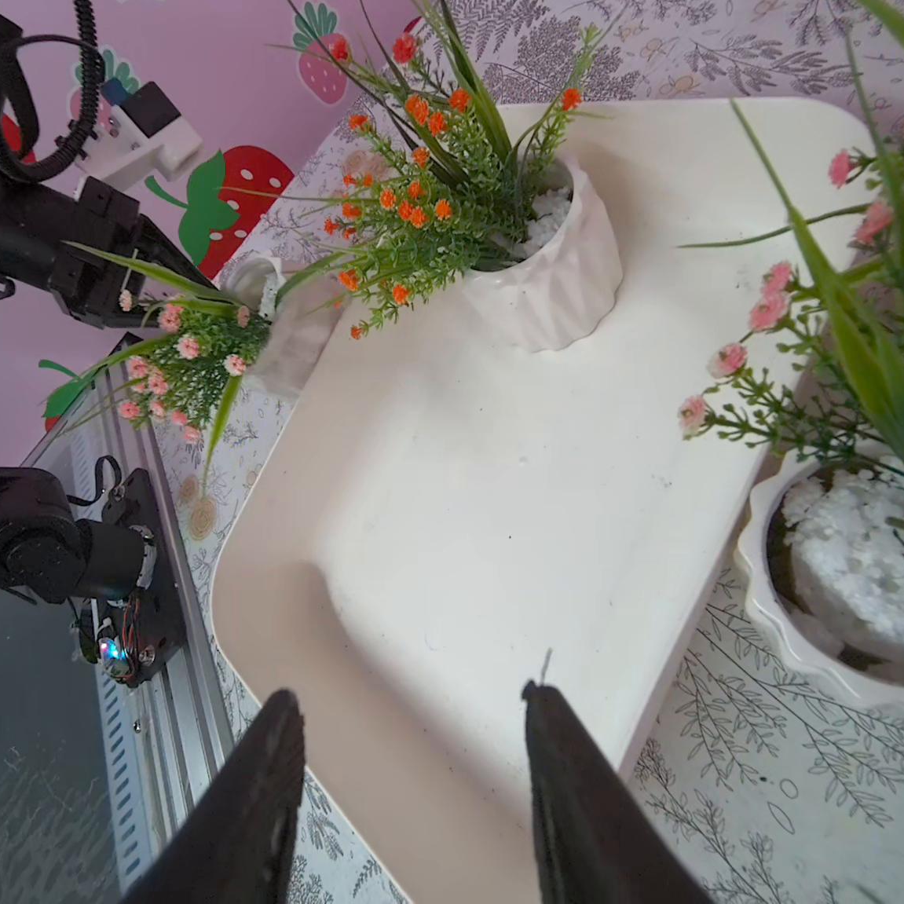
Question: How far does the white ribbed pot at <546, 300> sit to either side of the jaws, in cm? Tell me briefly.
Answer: 7.6cm right, roughly.

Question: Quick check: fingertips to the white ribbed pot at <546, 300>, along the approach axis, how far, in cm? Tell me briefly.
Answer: Approximately 23.7cm.

